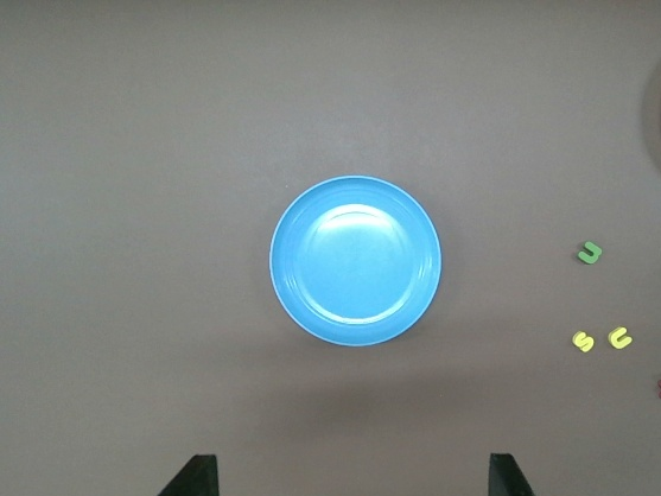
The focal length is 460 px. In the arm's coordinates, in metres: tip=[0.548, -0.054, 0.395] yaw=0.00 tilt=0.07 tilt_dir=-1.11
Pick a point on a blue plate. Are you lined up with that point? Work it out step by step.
Blue plate: pixel (354, 255)
Spot straight below the gripper: (365, 293)
Error right in the picture ≈ -0.011 m
Error up in the picture ≈ 0.045 m
Picture right, in the arm's axes = (cos(yaw), sin(yaw)) = (cos(0.00), sin(0.00)) = (1.000, 0.000)
Picture up, in the arm's axes = (-sin(yaw), cos(yaw)) = (0.000, 1.000)
Move = error right · picture right + error up · picture up = -0.011 · (1.000, 0.000) + 0.045 · (0.000, 1.000) = (-0.011, 0.045) m
Target = tip + move = (0.548, -0.054) + (-0.011, 0.045) = (0.537, -0.009) m
Distance to move = √((-0.011)² + 0.045²) = 0.046 m
Lined up (within 0.02 m)? 0.046 ≥ 0.02, so no
